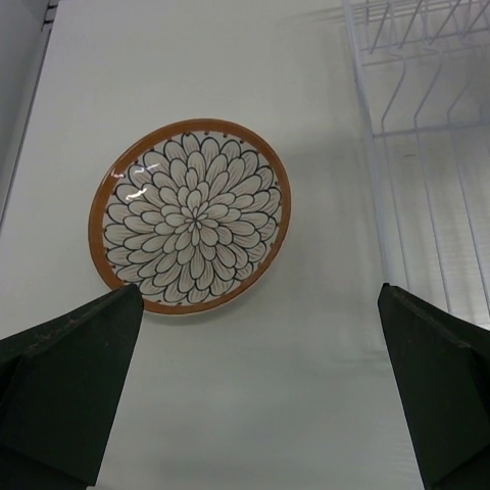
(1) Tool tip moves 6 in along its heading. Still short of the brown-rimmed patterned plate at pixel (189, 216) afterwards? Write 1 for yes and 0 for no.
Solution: 1
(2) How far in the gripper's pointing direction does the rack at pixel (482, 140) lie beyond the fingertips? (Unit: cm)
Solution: 24.5 cm
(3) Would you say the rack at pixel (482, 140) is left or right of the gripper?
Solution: Right
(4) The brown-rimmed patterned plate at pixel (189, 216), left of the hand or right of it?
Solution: Left
